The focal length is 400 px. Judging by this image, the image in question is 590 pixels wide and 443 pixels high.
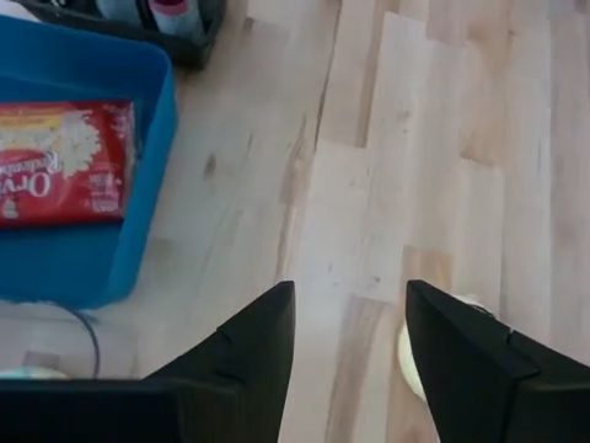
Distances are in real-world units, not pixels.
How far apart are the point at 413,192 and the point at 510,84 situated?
161 millimetres

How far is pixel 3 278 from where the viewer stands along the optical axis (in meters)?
0.300

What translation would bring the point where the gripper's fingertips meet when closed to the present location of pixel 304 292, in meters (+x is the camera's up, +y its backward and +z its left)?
(-0.036, -0.205, 0.009)

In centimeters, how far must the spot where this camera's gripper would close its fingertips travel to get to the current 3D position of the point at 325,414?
22.0

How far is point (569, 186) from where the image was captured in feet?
1.167

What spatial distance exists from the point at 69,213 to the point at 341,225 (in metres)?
0.204

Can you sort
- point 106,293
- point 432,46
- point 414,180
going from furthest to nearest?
1. point 432,46
2. point 414,180
3. point 106,293

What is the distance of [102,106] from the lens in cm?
31.9

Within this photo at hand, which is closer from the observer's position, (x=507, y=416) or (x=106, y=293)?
(x=507, y=416)

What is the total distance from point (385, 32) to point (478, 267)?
0.792 ft

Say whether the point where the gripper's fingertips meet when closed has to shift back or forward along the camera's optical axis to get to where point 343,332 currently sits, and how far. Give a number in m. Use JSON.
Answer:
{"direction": "forward", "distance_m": 0.199}

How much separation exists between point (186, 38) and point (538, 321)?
1.211 ft

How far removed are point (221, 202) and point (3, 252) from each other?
0.536 ft

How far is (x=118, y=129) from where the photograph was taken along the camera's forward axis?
1.033 ft

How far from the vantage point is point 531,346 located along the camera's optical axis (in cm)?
6.6

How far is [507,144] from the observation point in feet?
1.190

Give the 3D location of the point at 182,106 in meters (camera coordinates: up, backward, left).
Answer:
(0.099, -0.349, 0.096)

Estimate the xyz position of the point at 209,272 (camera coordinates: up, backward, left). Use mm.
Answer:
(-40, -313, 66)

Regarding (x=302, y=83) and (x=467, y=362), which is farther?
(x=302, y=83)

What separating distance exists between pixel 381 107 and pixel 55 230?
11.39 inches

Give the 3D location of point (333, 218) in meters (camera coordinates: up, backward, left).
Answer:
(0.003, -0.332, -0.033)

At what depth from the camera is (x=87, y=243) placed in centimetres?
31.1

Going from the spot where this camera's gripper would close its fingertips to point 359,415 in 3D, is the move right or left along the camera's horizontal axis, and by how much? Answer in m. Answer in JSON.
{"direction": "right", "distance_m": 0.032}

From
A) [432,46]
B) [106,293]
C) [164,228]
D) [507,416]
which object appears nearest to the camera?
[507,416]

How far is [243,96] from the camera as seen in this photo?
1.168 feet

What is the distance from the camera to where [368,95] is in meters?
0.366
